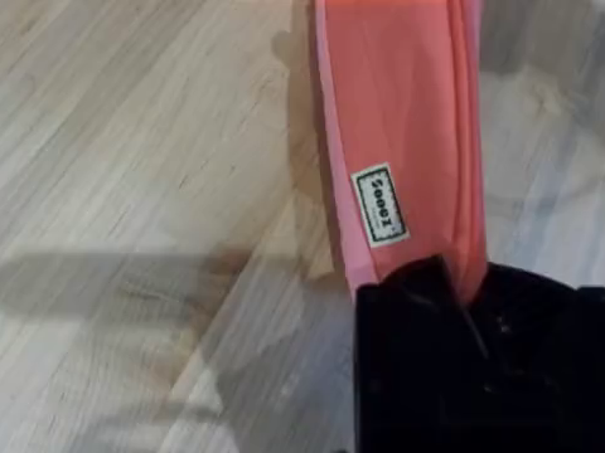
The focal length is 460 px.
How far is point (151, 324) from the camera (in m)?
0.211
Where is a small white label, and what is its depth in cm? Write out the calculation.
Position in the image: (377, 206)
Edges: (369, 167), (390, 244)
Apparent size = √((390 − 369)² + (244 − 167)²) = 80 px
Actual size ≈ 3.4 cm
Distance = focal length × actual size / apparent size = 460 × 3.4 / 80 = 19.6 cm
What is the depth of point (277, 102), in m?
0.252
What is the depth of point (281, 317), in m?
0.233
